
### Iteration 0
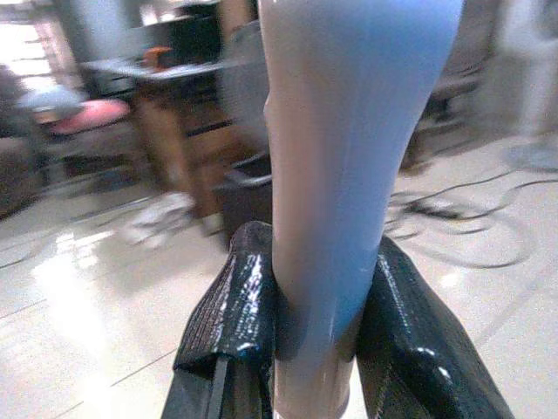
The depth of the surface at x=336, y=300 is 63 millimeters.
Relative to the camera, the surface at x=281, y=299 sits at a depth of 68 millimeters.
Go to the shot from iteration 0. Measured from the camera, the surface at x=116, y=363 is 973 millimeters away.

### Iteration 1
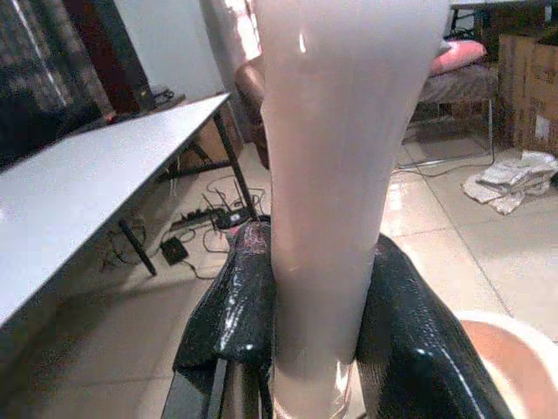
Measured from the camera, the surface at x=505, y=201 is 1269 millimeters away.
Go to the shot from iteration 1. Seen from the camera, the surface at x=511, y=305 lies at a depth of 934 millimeters.
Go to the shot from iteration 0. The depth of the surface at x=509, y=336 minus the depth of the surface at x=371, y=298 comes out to 887 millimeters.
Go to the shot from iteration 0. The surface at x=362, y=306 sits 68 millimeters from the camera.
